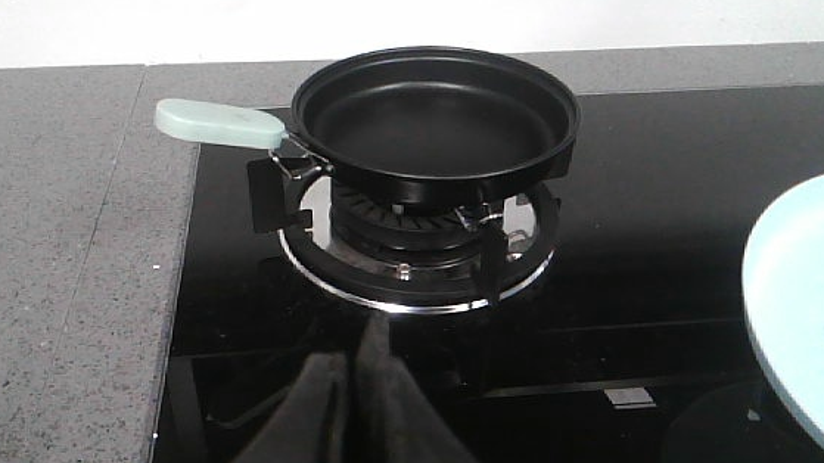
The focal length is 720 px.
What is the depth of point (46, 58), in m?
0.657
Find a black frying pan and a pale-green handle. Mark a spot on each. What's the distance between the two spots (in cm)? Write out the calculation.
Black frying pan: at (425, 127), depth ≈ 46.3 cm
Pale-green handle: at (199, 121), depth ≈ 34.2 cm
Offset across the image ≈ 11.8 cm
Depth offset = 46.3 − 34.2 = 12.1 cm
Distance = √(offset across the image² + depth offset²) = √(11.8² + 12.1²) = 16.9 cm
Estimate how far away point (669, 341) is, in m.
0.390
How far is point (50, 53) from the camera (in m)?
0.655
